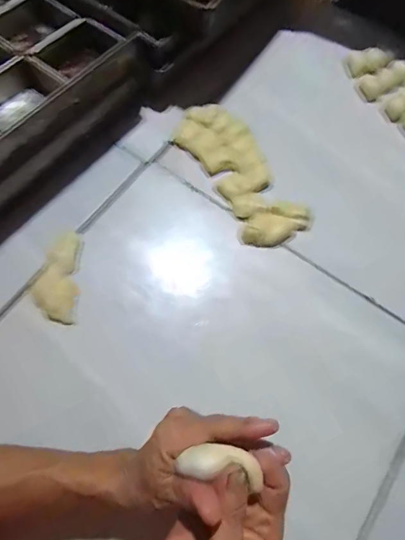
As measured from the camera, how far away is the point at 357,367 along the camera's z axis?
0.536 metres

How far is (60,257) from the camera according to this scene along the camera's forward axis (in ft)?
1.606

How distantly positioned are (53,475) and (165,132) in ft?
1.599

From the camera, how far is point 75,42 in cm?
54.0

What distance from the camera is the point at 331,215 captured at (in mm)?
716

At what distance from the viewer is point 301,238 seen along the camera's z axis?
2.450 feet

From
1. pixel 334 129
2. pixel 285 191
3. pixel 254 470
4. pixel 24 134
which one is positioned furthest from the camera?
pixel 285 191

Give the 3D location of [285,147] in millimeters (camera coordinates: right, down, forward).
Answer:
(147, -218, 643)

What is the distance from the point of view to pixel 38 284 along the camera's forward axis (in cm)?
48.6

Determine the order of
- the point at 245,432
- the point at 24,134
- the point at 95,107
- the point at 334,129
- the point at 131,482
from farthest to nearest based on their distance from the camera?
1. the point at 334,129
2. the point at 95,107
3. the point at 24,134
4. the point at 131,482
5. the point at 245,432

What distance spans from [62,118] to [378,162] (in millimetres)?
527

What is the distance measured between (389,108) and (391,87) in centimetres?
5.1

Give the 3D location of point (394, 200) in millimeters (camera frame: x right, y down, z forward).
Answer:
(354, -129, 672)

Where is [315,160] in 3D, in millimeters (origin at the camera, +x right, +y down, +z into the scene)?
(205, -199, 661)

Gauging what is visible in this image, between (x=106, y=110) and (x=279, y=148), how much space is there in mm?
297

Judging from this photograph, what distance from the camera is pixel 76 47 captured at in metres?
0.544

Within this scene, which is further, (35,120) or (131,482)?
(35,120)

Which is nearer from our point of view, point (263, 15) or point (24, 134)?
point (24, 134)

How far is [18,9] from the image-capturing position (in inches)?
21.01

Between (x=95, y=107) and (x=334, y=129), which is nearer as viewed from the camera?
(x=95, y=107)

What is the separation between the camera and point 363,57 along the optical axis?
0.649 meters

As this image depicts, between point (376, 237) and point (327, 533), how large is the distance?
50.4cm

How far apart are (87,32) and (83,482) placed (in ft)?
1.922
